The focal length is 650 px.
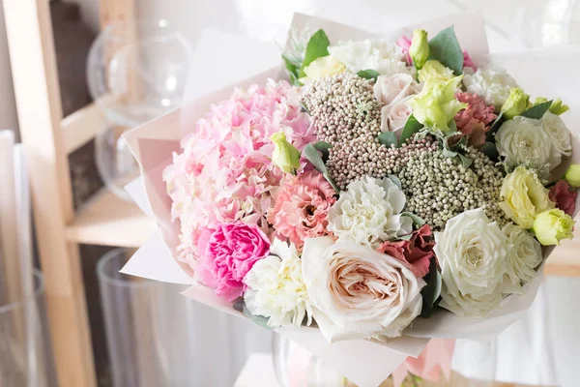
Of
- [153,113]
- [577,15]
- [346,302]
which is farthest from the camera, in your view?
[153,113]

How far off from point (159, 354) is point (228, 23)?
68 centimetres

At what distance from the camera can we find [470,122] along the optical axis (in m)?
0.58

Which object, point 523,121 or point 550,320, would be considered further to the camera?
point 550,320

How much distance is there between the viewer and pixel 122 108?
4.13ft

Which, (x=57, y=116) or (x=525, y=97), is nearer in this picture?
(x=525, y=97)

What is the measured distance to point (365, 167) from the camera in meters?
0.57

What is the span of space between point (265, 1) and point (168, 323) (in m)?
0.65

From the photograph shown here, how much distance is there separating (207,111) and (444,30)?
0.28 meters

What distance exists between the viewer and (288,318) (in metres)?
0.58

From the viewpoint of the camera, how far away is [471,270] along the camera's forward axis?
0.54 metres

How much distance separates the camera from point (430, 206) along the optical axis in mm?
555

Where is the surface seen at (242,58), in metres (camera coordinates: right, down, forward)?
(-0.06, -0.16, 0.78)

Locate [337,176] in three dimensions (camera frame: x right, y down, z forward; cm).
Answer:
(4, -2, 58)

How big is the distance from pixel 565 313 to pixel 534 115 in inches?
27.1

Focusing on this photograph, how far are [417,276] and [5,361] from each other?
928mm

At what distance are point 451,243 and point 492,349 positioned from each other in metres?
0.28

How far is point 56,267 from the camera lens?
1.18 metres

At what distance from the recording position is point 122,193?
4.08 feet

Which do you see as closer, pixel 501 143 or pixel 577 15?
pixel 501 143

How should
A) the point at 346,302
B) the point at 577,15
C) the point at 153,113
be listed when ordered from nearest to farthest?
the point at 346,302
the point at 577,15
the point at 153,113

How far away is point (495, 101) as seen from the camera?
63 cm

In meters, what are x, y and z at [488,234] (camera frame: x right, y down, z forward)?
(0.17, 0.03, 0.54)
